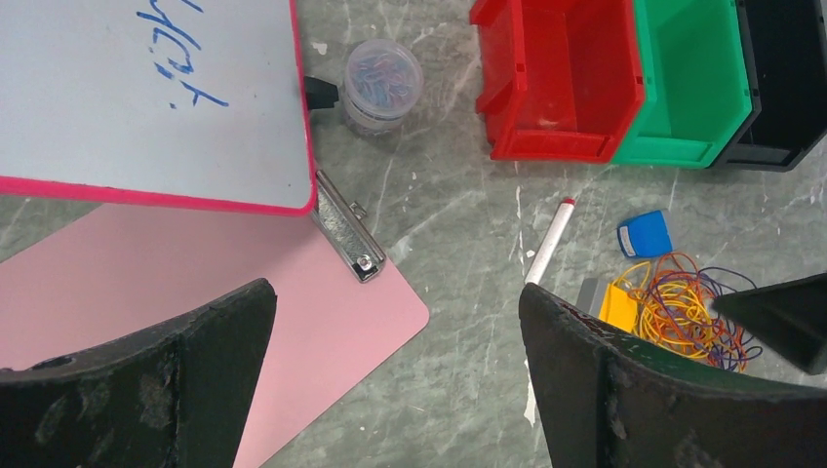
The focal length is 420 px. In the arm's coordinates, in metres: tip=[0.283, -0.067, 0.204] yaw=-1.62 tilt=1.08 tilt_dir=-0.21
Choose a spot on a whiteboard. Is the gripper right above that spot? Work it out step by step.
Whiteboard: pixel (153, 97)
Going straight down, the gripper lands at: (333, 298)
Gap right in the image ≈ -0.105 m
Gap up in the image ≈ 0.091 m
Image right, in the arm's axes = (cos(yaw), sin(yaw)) = (cos(-1.62), sin(-1.62)) = (-0.049, -0.999)
Image up, in the arm's axes = (-sin(yaw), cos(yaw)) = (0.999, -0.049)
Move = gap right × image right + gap up × image up = -0.105 × (-0.049, -0.999) + 0.091 × (0.999, -0.049) = (0.096, 0.100) m
Target = tip + move = (0.283, -0.067) + (0.096, 0.100) = (0.379, 0.033) m
Distance to move = √(0.096² + 0.100²) = 0.139 m
Lined up (within 0.02 m)? 0.139 ≥ 0.02, so no
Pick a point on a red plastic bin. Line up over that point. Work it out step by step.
Red plastic bin: pixel (561, 97)
Going straight down, the gripper lands at: (333, 298)
Gap right in the image ≈ 0.216 m
Gap up in the image ≈ 0.203 m
Image right, in the arm's axes = (cos(yaw), sin(yaw)) = (cos(-1.62), sin(-1.62)) = (-0.049, -0.999)
Image up, in the arm's axes = (-sin(yaw), cos(yaw)) = (0.999, -0.049)
Move = gap right × image right + gap up × image up = 0.216 × (-0.049, -0.999) + 0.203 × (0.999, -0.049) = (0.192, -0.226) m
Target = tip + move = (0.283, -0.067) + (0.192, -0.226) = (0.475, -0.293) m
Distance to move = √(0.192² + (-0.226)²) = 0.297 m
Lined up before the move (within 0.02 m)? 0.297 ≥ 0.02, so no
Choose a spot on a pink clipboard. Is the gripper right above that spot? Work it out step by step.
Pink clipboard: pixel (141, 262)
Going straight down, the gripper lands at: (333, 298)
Gap right in the image ≈ -0.138 m
Gap up in the image ≈ 0.022 m
Image right, in the arm's axes = (cos(yaw), sin(yaw)) = (cos(-1.62), sin(-1.62)) = (-0.049, -0.999)
Image up, in the arm's axes = (-sin(yaw), cos(yaw)) = (0.999, -0.049)
Move = gap right × image right + gap up × image up = -0.138 × (-0.049, -0.999) + 0.022 × (0.999, -0.049) = (0.029, 0.137) m
Target = tip + move = (0.283, -0.067) + (0.029, 0.137) = (0.312, 0.070) m
Distance to move = √(0.029² + 0.137²) = 0.140 m
Lined up (within 0.02 m)? 0.140 ≥ 0.02, so no
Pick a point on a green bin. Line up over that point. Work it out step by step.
Green bin: pixel (696, 109)
Going straight down, the gripper lands at: (333, 298)
Gap right in the image ≈ 0.354 m
Gap up in the image ≈ 0.197 m
Image right, in the arm's axes = (cos(yaw), sin(yaw)) = (cos(-1.62), sin(-1.62)) = (-0.049, -0.999)
Image up, in the arm's axes = (-sin(yaw), cos(yaw)) = (0.999, -0.049)
Move = gap right × image right + gap up × image up = 0.354 × (-0.049, -0.999) + 0.197 × (0.999, -0.049) = (0.179, -0.363) m
Target = tip + move = (0.283, -0.067) + (0.179, -0.363) = (0.462, -0.430) m
Distance to move = √(0.179² + (-0.363)²) = 0.405 m
Lined up before the move (within 0.02 m)? 0.405 ≥ 0.02, so no
